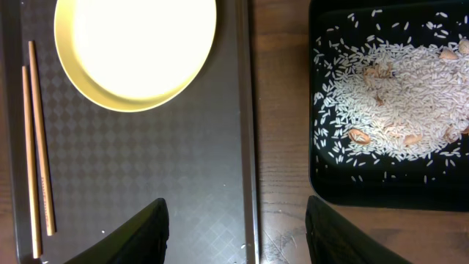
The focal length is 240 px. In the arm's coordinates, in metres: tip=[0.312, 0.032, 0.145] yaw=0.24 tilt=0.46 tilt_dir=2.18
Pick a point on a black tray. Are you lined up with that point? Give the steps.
Black tray: at (403, 191)
Spot straight below the gripper: (259, 164)
Error right in the image: about 0.133 m
Error up in the image: about -0.020 m
Image right, in the arm's axes = (cos(yaw), sin(yaw)) = (cos(0.24), sin(0.24)) = (0.971, 0.238)
Image up, in the arm's axes = (-sin(yaw), cos(yaw)) = (-0.238, 0.971)
Move = error right * image right + error up * image up = 0.133 * (0.971, 0.238) + (-0.020) * (-0.238, 0.971) = (0.134, 0.012) m
New position = tip + move = (0.312, 0.032) + (0.134, 0.012) = (0.446, 0.044) m
Distance to move = sqrt(0.134^2 + 0.012^2) = 0.135 m
Lined up (within 0.02 m)? 0.135 >= 0.02, so no
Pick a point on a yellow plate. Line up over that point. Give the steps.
Yellow plate: at (134, 44)
Spot straight below the gripper: (259, 164)
Error right in the image: about -0.138 m
Error up in the image: about 0.131 m
Image right, in the arm's axes = (cos(yaw), sin(yaw)) = (cos(0.24), sin(0.24)) = (0.971, 0.238)
Image up, in the arm's axes = (-sin(yaw), cos(yaw)) = (-0.238, 0.971)
Move = error right * image right + error up * image up = -0.138 * (0.971, 0.238) + 0.131 * (-0.238, 0.971) = (-0.165, 0.094) m
New position = tip + move = (0.312, 0.032) + (-0.165, 0.094) = (0.147, 0.126) m
Distance to move = sqrt((-0.165)^2 + 0.094^2) = 0.190 m
Lined up before the move (within 0.02 m)? 0.190 >= 0.02, so no
